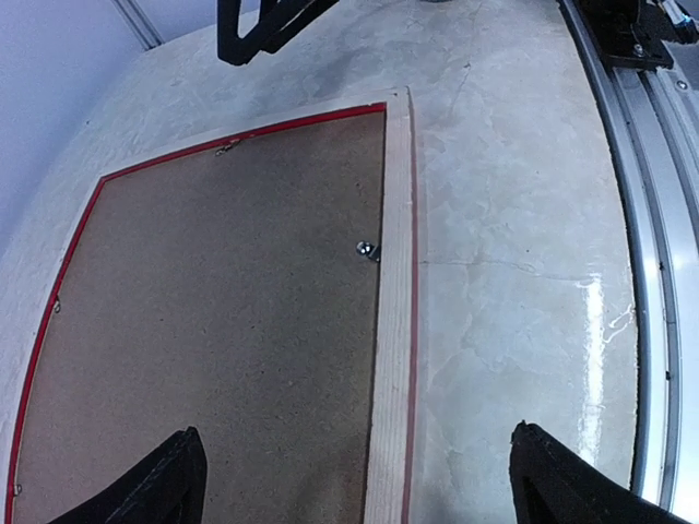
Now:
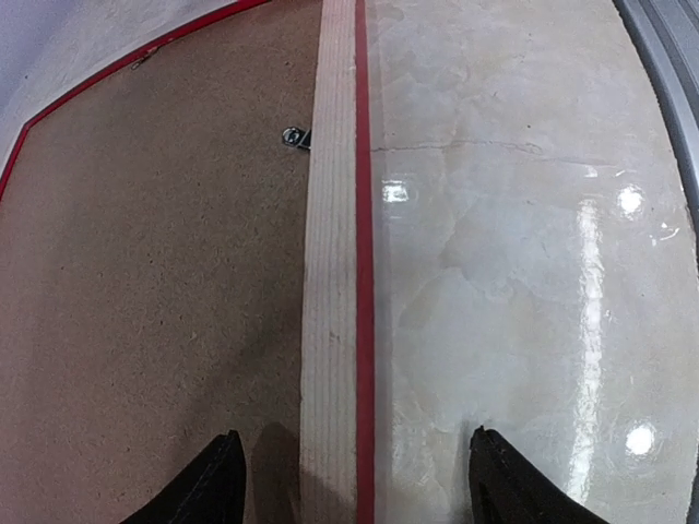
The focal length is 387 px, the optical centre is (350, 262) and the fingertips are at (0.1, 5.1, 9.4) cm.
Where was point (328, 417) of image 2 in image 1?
[389, 435]
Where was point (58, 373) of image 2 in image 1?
[158, 402]
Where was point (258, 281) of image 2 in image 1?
[340, 349]
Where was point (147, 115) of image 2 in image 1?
[238, 203]
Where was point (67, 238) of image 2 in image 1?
[165, 295]
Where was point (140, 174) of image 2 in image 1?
[237, 255]
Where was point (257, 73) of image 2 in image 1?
[333, 188]
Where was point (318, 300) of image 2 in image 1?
[385, 365]
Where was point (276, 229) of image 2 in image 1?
[353, 316]
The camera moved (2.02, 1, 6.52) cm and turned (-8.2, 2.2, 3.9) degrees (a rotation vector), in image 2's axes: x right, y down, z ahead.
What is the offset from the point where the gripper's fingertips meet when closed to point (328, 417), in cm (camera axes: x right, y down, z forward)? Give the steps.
Match in image 1: (389, 435)
Lens distortion: too large to triangulate
Estimated depth ≈ 9.5 cm
Right of the camera ≈ -0.6 cm
Down from the camera ≈ 4.0 cm
Offset = (right, down, depth) - fingertips = (-0.6, 4.0, 9.5) - (0.1, 5.1, 9.4) = (-0.7, -1.1, 0.1) cm
Is that point where the fingertips would close? maybe
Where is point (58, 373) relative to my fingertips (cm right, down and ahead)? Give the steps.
Match in image 1: (158, 402)
Lens distortion: too large to triangulate
Estimated depth ≈ 14.0 cm
Right of the camera ≈ -13.7 cm
Down from the camera ≈ 5.2 cm
Offset = (right, down, depth) - fingertips = (-13.7, 5.2, 14.0) - (0.1, 5.1, 9.4) = (-13.8, 0.1, 4.6) cm
Is that point where the fingertips would close? no
